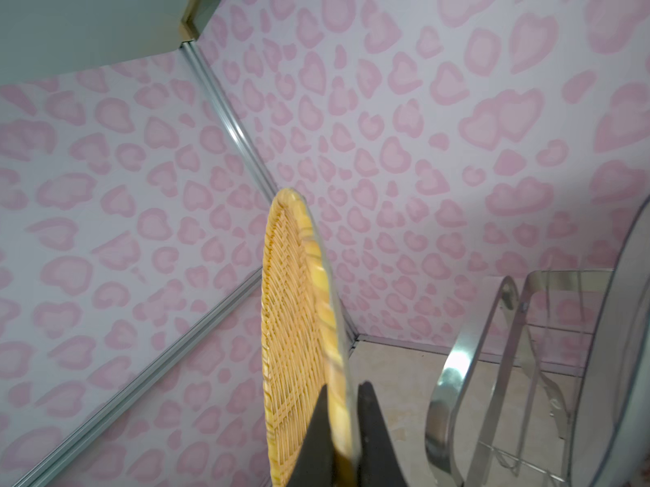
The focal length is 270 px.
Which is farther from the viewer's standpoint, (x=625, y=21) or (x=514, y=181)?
(x=514, y=181)

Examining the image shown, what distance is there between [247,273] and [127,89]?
477 millimetres

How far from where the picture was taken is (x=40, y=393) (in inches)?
20.11

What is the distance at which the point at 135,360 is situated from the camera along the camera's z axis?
0.602 m

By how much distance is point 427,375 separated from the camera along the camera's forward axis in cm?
69.9

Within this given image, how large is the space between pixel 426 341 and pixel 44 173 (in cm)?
94.2

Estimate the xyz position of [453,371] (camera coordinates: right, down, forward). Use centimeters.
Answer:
(10.8, 10.0, 22.2)

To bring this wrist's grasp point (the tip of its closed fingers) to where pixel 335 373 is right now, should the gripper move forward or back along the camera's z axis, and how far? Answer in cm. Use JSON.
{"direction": "back", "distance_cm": 2.1}

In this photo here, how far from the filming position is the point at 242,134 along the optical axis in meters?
0.776

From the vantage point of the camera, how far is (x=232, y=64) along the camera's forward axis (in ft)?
2.252

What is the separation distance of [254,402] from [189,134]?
0.683 meters

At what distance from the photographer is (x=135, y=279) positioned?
613 mm

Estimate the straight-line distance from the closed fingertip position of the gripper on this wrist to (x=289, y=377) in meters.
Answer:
0.104

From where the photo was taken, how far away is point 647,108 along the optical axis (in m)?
0.318

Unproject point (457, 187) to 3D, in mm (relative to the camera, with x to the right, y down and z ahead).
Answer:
(259, -102, 515)

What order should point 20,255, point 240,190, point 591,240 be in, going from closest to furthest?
1. point 591,240
2. point 20,255
3. point 240,190

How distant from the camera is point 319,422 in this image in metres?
0.075

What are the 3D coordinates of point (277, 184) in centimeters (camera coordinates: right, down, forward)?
(-14.0, -16.5, 83.1)

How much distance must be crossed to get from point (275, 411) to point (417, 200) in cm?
49.1

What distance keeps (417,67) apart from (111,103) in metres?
0.631

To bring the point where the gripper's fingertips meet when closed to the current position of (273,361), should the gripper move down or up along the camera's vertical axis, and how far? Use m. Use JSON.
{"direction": "down", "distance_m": 0.033}

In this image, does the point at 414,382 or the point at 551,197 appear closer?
the point at 551,197

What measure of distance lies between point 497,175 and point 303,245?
1.623 feet

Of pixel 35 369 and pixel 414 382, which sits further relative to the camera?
pixel 414 382

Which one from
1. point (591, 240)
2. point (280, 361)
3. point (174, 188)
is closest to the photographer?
point (280, 361)

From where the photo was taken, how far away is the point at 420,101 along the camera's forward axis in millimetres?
479

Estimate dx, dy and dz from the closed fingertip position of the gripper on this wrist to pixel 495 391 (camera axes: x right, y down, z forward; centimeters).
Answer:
(15.1, 7.7, 14.6)
